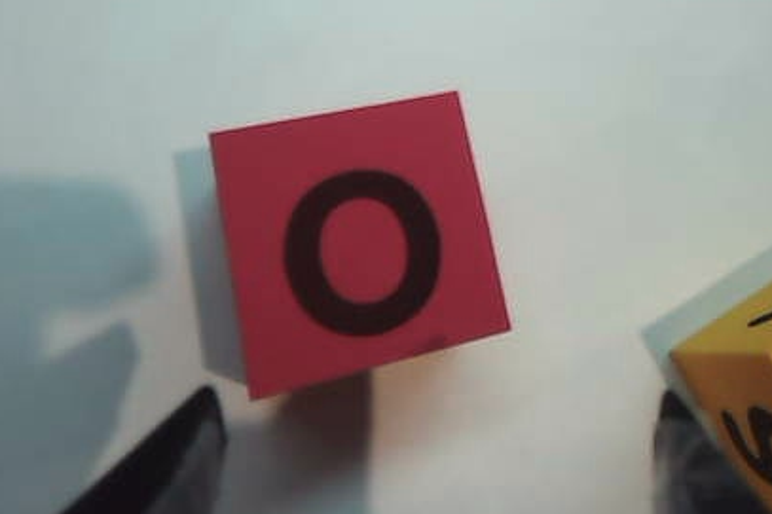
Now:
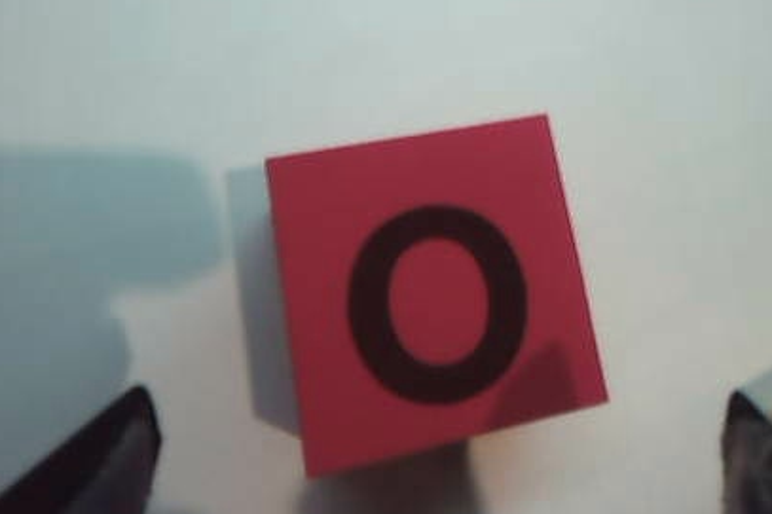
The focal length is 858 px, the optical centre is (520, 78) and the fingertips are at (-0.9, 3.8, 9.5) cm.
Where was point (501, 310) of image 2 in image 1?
[418, 256]
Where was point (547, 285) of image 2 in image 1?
[457, 234]
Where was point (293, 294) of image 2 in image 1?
[237, 247]
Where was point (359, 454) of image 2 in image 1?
[298, 378]
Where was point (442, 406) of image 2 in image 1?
[369, 337]
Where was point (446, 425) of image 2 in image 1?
[373, 353]
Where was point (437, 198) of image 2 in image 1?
[360, 164]
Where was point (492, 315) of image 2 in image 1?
[410, 261]
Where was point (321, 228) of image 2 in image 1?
[260, 191]
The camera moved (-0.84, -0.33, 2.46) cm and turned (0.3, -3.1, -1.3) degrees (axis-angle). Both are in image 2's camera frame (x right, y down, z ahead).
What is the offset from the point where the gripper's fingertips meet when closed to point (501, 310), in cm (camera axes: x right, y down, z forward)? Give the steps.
In image 1: (418, 256)
Lens distortion: small
With the camera's turn undone = (418, 256) rotated by (-0.3, 3.1, 1.3) degrees = (461, 258)
Shift in y = 258 - 310 = -52 px
Pixels from centre = 258 - 78 = 180 px
Depth = (focal length * move down - pixels from centre * move ahead) / shift = (858 * (-0.33) - 180 * 2.46) / (-52) = (-283.14 - 442.8) / (-52) = -725.94 / (-52) = 14.0 cm
Right of the camera = (x - centre x) * depth / focal length = (501 - 520) * 14.0 / 858 = -0.3 cm
Down from the camera = (y - centre y) * depth / focal length = (310 - 78) * 14.0 / 858 = 3.8 cm
Offset = (right, down, depth) - fingertips = (-0.3, 3.8, 14.0) - (-0.9, 3.8, 9.5) = (0.6, 0.0, 4.5) cm
Would closing now pinch that exact spot? no
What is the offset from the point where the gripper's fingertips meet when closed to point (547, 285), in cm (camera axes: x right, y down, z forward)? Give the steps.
In image 1: (457, 234)
Lens distortion: small
With the camera's turn undone = (457, 234) rotated by (-0.3, 3.1, 1.3) degrees = (500, 237)
Shift in y = 237 - 285 = -48 px
Pixels from centre = 237 - 78 = 159 px
Depth = (focal length * move down - pixels from centre * move ahead) / shift = (858 * (-0.33) - 159 * 2.46) / (-48) = (-283.14 - 391.14) / (-48) = -674.28 / (-48) = 14.0 cm
Right of the camera = (x - centre x) * depth / focal length = (547 - 520) * 14.0 / 858 = 0.4 cm
Down from the camera = (y - centre y) * depth / focal length = (285 - 78) * 14.0 / 858 = 3.4 cm
Offset = (right, down, depth) - fingertips = (0.4, 3.4, 14.0) - (-0.9, 3.8, 9.5) = (1.3, -0.4, 4.5) cm
Would closing now pinch that exact spot? no
